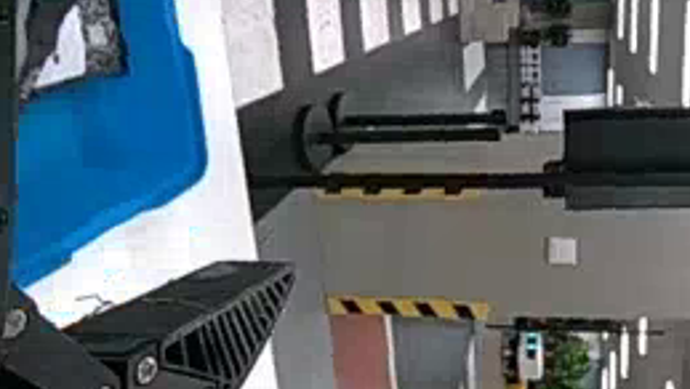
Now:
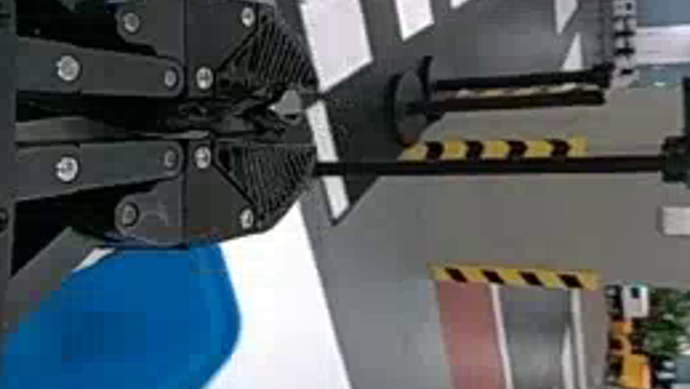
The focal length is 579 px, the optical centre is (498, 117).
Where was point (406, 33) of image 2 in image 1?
[318, 67]
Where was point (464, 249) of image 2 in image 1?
[362, 279]
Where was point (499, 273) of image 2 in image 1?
[394, 304]
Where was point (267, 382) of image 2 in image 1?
[204, 253]
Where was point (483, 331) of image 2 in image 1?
[376, 379]
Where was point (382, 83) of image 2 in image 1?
[292, 112]
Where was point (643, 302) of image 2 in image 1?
[538, 363]
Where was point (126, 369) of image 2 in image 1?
[129, 172]
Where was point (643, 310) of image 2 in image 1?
[538, 372]
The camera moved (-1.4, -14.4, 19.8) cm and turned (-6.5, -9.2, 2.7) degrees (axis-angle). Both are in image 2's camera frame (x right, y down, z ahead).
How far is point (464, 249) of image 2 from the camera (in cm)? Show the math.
In image 1: (362, 279)
Lens distortion: small
With the camera's turn undone = (362, 279) rotated by (6.5, 9.2, -2.7) degrees = (465, 211)
Disparity in y = 211 - 249 = -38 px
Pixels from centre = 211 - 117 = 94 px
Depth = (focal length · move down - pixels from centre · move ahead) / disparity = (579 · (-14.4) - 94 · 19.8) / (-38) = (-8337.6 - 1861.2) / (-38) = -10198.8 / (-38) = 268.4 cm
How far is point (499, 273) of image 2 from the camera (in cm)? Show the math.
In image 1: (394, 304)
Lens distortion: small
With the camera's turn undone = (394, 304) rotated by (6.5, 9.2, -2.7) degrees = (497, 234)
Disparity in y = 234 - 273 = -39 px
Pixels from centre = 234 - 117 = 117 px
Depth = (focal length · move down - pixels from centre · move ahead) / disparity = (579 · (-14.4) - 117 · 19.8) / (-39) = (-8337.6 - 2316.6) / (-39) = -10654.2 / (-39) = 273.2 cm
